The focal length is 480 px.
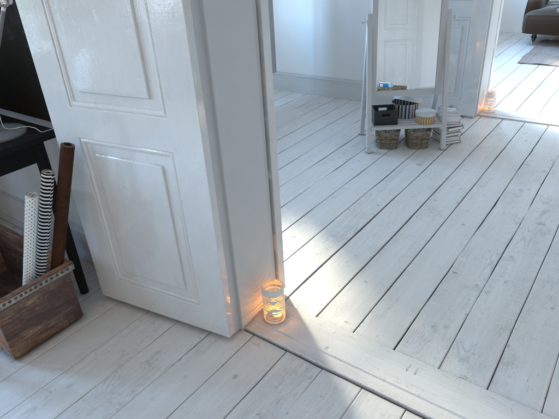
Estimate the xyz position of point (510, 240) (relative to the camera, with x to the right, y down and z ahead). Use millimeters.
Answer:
(1135, 111, 2382)

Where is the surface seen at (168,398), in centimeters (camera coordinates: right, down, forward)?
(-38, 62, 166)

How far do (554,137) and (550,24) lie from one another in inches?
131

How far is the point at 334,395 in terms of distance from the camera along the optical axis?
163cm

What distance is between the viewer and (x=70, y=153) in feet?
5.56

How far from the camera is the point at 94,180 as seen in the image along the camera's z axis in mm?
1801

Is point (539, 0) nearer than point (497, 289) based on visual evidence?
No

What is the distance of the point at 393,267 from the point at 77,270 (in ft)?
4.65

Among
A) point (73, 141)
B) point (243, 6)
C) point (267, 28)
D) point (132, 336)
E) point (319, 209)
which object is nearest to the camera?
point (243, 6)

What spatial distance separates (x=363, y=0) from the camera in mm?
4156

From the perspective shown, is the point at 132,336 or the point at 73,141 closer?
the point at 73,141

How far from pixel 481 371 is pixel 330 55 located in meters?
3.56

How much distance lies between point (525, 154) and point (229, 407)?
8.85 ft

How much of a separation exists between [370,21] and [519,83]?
2379mm

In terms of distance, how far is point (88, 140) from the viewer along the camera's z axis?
1.71 m

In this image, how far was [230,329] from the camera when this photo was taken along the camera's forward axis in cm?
185

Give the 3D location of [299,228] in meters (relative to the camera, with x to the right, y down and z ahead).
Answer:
(0.11, 0.06, 2.59)

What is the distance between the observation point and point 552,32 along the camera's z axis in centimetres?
598

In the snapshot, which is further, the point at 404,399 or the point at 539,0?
the point at 539,0

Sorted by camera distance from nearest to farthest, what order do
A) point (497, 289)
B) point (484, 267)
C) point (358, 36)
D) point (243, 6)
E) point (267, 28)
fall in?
point (243, 6), point (267, 28), point (497, 289), point (484, 267), point (358, 36)

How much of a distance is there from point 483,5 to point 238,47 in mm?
2806

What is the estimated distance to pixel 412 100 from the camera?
136 inches

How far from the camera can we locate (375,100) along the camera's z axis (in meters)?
4.47
